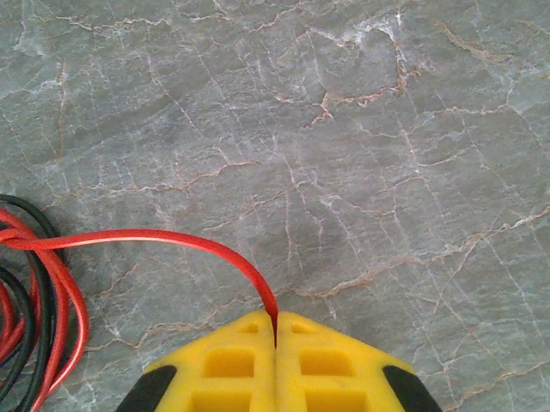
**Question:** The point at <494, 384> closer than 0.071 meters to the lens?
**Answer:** No

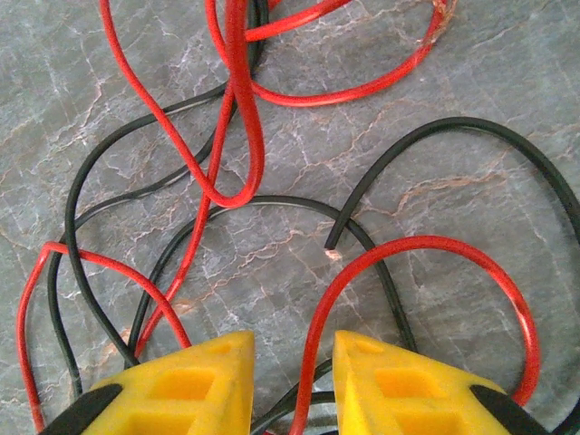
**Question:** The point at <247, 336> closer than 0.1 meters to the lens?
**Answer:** Yes

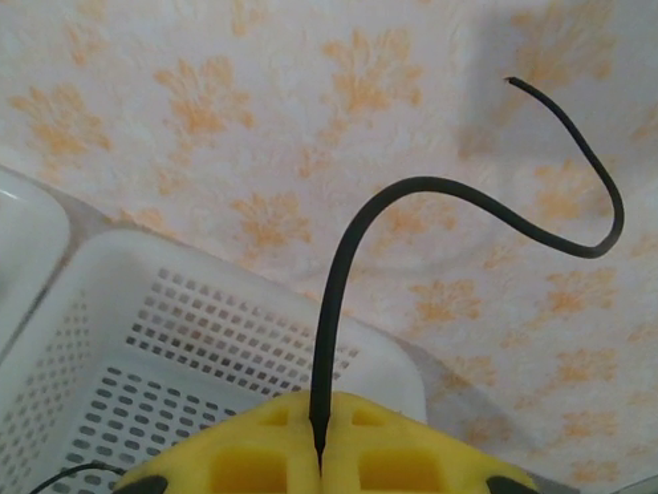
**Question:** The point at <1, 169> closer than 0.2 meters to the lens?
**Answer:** No

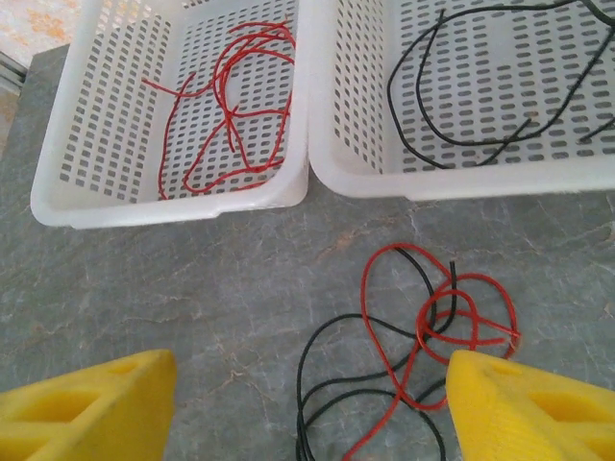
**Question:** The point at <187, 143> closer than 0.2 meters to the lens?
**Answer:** No

